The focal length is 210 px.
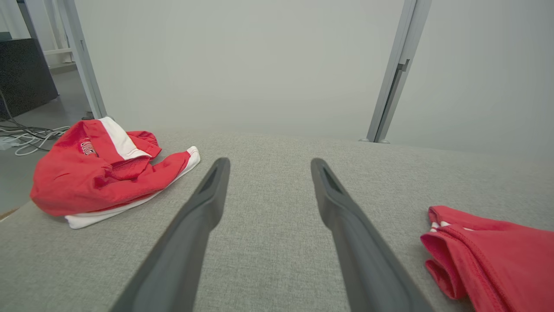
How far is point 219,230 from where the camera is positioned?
22.4 centimetres

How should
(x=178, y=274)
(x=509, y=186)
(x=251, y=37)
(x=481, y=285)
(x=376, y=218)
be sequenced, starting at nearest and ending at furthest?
1. (x=178, y=274)
2. (x=481, y=285)
3. (x=376, y=218)
4. (x=509, y=186)
5. (x=251, y=37)

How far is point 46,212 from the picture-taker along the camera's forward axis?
0.22 meters

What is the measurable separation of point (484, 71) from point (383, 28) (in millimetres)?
331

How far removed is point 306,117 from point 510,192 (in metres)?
0.53

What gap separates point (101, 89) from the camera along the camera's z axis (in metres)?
0.77

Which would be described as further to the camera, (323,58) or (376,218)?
(323,58)

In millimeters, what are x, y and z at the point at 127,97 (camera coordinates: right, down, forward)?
(-554, -199, 773)

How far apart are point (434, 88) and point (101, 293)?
84.3cm

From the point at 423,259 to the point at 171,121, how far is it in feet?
2.75

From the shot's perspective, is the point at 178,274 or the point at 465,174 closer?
the point at 178,274

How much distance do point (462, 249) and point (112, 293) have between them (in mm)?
296

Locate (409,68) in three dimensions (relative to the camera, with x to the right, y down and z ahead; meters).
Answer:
(0.393, -0.244, 0.616)

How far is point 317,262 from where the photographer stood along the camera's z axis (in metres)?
0.20

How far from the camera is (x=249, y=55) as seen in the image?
648 millimetres

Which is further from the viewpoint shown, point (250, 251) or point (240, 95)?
point (240, 95)

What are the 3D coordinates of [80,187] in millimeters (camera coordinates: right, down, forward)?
(-205, 38, 213)

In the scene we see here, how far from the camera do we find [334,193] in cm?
8.0

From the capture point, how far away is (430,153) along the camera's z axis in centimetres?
39.9

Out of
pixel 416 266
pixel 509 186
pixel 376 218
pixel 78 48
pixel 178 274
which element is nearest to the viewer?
pixel 178 274

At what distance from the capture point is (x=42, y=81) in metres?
1.46

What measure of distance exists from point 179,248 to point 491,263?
0.23m

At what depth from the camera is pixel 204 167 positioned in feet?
1.06
